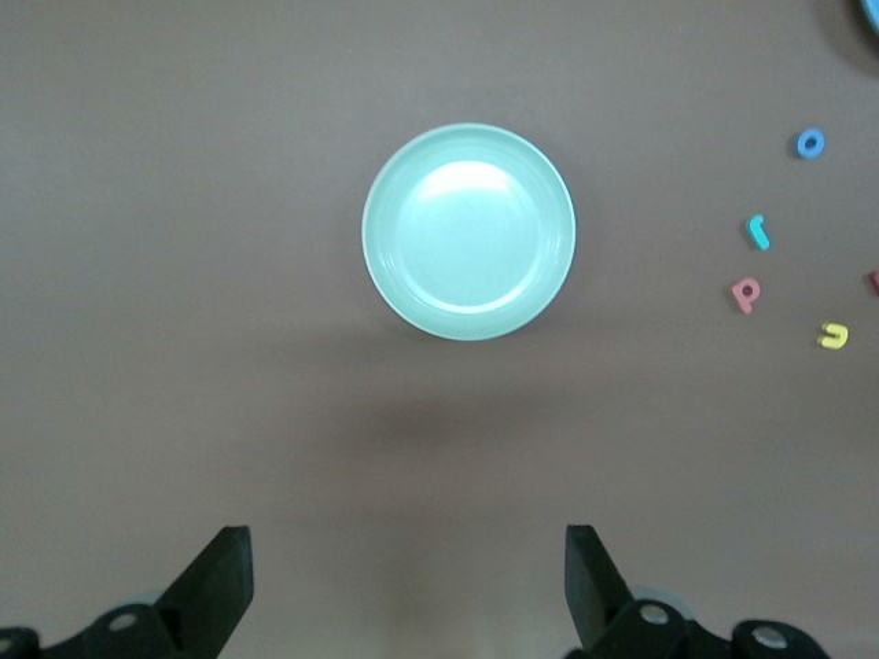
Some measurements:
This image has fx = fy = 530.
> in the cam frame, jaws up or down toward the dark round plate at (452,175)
I can't answer that: there isn't a dark round plate in the photo.
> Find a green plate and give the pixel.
(469,231)
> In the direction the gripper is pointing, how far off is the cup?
I can't see the cup here.
